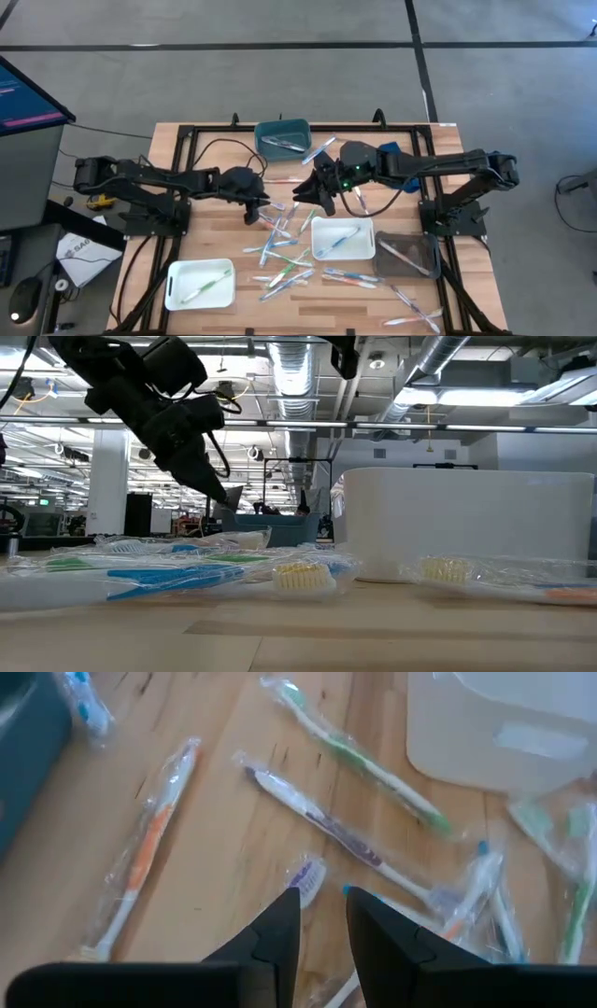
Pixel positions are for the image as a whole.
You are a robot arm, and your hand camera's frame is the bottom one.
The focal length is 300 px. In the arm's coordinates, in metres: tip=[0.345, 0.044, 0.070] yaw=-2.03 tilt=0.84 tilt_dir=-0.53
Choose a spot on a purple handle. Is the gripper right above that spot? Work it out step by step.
Purple handle: at (321, 820)
Spot straight below the gripper: (308, 938)
Error right in the picture ≈ 0.010 m
Error up in the picture ≈ 0.080 m
Picture right, in the arm's axes = (cos(yaw), sin(yaw)) = (cos(-2.03), sin(-2.03)) = (-0.443, -0.896)
Picture up, in the arm's axes = (-sin(yaw), cos(yaw)) = (0.896, -0.443)
Move = error right · picture right + error up · picture up = 0.010 · (-0.443, -0.896) + 0.080 · (0.896, -0.443) = (0.067, -0.044) m
Target = tip + move = (0.345, 0.044) + (0.067, -0.044) = (0.412, 0.000) m
Length of the move = √(0.067² + (-0.044)²) = 0.080 m
Lined up (within 0.02 m)? 0.080 ≥ 0.02, so no
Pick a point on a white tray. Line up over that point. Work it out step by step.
White tray: at (504, 719)
Spot straight below the gripper: (308, 938)
Error right in the picture ≈ 0.115 m
Error up in the picture ≈ 0.115 m
Picture right, in the arm's axes = (cos(yaw), sin(yaw)) = (cos(-2.03), sin(-2.03)) = (-0.443, -0.896)
Picture up, in the arm's axes = (-sin(yaw), cos(yaw)) = (0.896, -0.443)
Move = error right · picture right + error up · picture up = 0.115 · (-0.443, -0.896) + 0.115 · (0.896, -0.443) = (0.052, -0.154) m
Target = tip + move = (0.345, 0.044) + (0.052, -0.154) = (0.397, -0.110) m
Length of the move = √(0.052² + (-0.154)²) = 0.163 m
Lined up already (within 0.02 m)? 0.163 ≥ 0.02, so no
